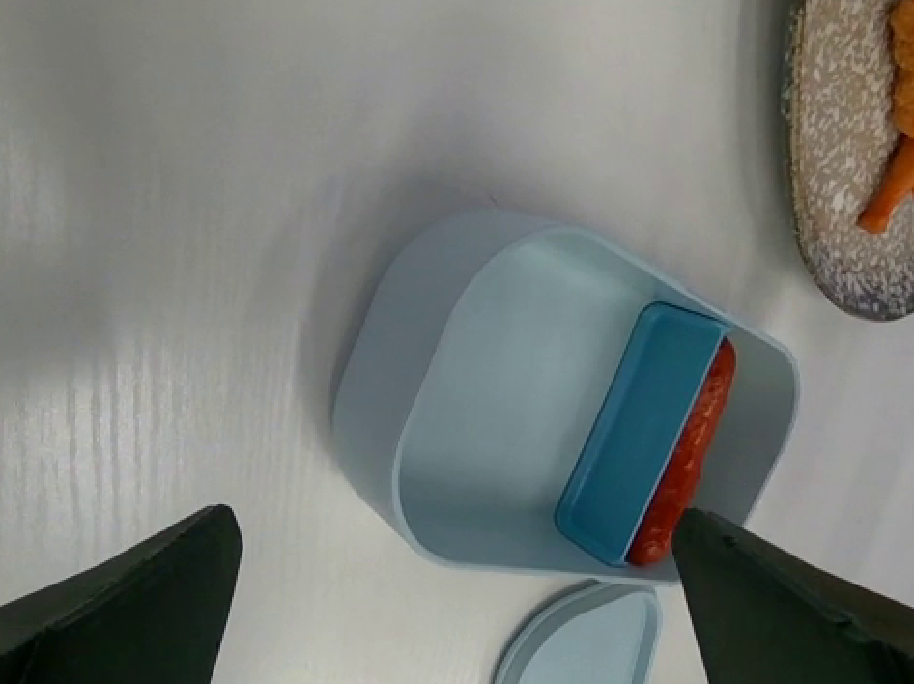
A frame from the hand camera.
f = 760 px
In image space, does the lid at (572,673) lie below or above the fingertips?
below
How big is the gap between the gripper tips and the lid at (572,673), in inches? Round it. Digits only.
9
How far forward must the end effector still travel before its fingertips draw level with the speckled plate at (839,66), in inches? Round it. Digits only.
8
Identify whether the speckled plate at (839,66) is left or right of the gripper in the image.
right
